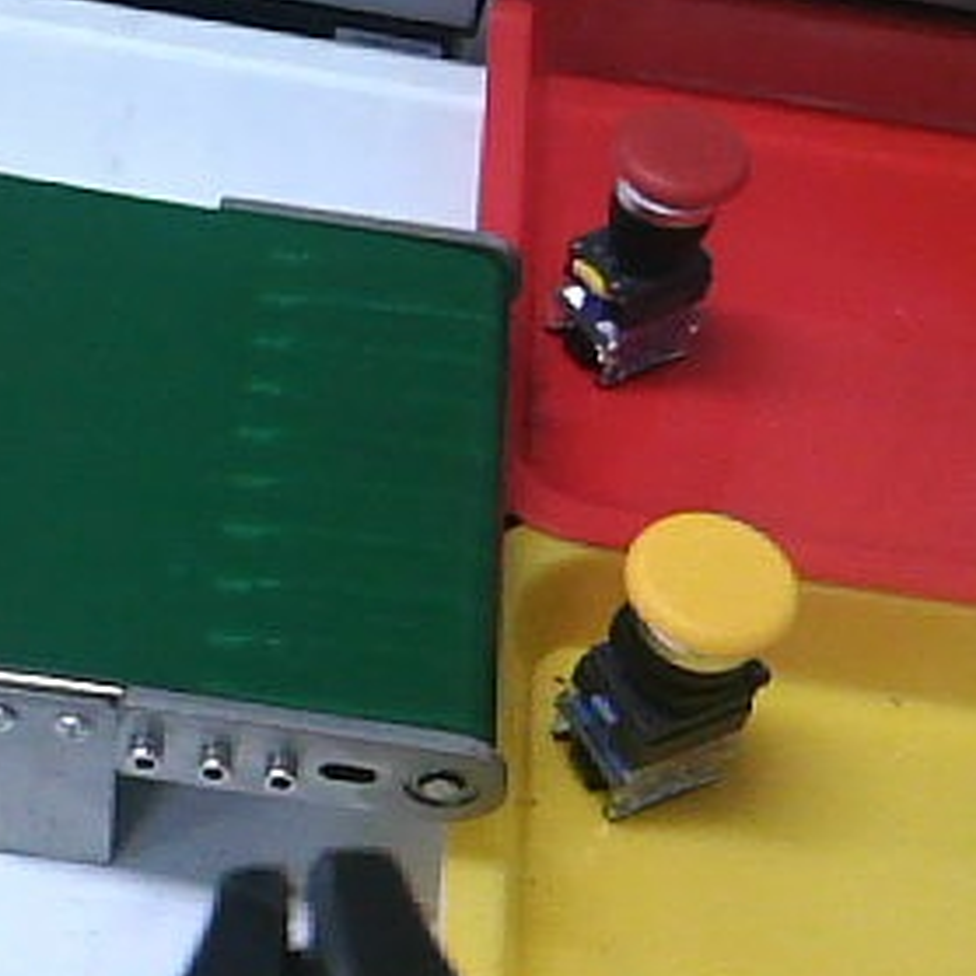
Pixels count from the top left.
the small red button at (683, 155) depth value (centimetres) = 46
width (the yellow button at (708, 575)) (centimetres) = 4
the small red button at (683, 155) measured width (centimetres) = 4
